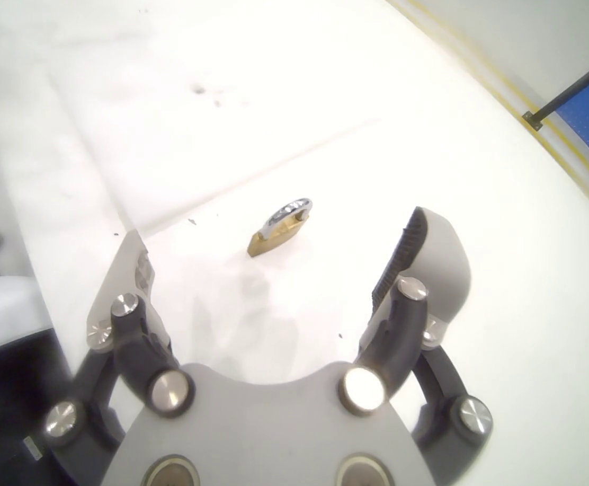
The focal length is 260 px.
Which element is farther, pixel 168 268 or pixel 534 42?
pixel 534 42

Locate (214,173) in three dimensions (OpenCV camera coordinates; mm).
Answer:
(-71, -61, 216)

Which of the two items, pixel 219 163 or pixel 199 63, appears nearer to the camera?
pixel 219 163

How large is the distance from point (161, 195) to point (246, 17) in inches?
11.39

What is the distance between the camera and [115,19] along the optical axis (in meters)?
0.243

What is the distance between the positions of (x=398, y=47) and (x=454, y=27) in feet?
6.596

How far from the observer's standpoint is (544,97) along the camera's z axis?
150.0 cm

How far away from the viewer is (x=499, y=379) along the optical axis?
226 mm

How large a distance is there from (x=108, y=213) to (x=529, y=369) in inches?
14.97

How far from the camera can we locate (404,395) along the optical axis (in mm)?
200

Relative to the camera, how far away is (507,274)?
0.872ft

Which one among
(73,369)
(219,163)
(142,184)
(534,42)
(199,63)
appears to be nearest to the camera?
(73,369)

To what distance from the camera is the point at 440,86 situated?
0.353 m

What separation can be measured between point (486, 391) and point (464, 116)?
32.7cm

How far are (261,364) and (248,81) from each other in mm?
277

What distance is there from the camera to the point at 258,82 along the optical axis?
26.8 cm

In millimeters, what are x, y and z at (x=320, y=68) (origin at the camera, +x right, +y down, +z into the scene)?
(34, -222, 304)

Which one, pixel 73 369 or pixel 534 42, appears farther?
pixel 534 42

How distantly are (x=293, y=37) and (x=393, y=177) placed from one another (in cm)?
23.6

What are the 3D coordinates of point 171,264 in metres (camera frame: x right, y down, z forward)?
(-0.090, 0.016, 0.182)

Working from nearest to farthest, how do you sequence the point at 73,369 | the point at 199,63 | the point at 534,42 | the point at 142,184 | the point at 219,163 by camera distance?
1. the point at 73,369
2. the point at 142,184
3. the point at 219,163
4. the point at 199,63
5. the point at 534,42

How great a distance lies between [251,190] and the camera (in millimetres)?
221

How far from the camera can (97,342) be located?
0.237 ft
